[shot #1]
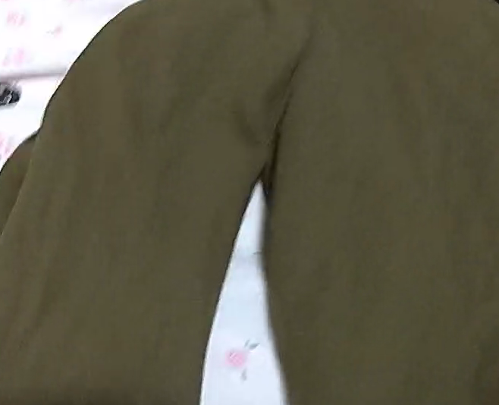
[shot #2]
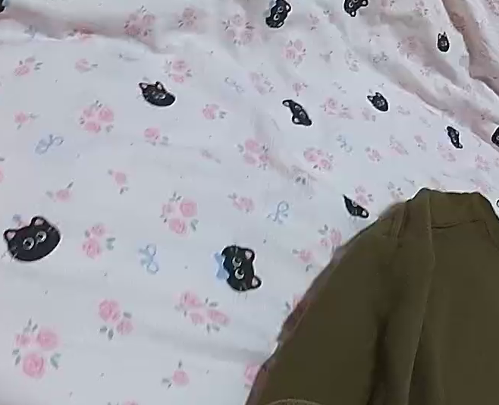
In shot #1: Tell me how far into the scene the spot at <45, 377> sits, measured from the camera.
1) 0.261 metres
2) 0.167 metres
2
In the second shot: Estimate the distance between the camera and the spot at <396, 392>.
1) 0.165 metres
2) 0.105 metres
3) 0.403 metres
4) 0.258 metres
4
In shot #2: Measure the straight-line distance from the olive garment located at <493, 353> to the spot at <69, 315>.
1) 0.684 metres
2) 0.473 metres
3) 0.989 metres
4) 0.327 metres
4
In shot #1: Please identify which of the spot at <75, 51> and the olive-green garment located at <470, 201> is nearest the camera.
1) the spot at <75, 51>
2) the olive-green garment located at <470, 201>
2
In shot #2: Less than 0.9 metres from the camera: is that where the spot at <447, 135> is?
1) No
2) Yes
2
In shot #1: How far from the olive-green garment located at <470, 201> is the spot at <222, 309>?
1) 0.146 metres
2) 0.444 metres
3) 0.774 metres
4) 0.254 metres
1
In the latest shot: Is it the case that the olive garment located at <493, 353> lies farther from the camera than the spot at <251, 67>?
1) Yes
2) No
2
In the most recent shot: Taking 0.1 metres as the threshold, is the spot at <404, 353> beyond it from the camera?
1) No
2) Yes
2
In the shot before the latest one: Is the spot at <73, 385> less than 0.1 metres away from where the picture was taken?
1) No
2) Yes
1
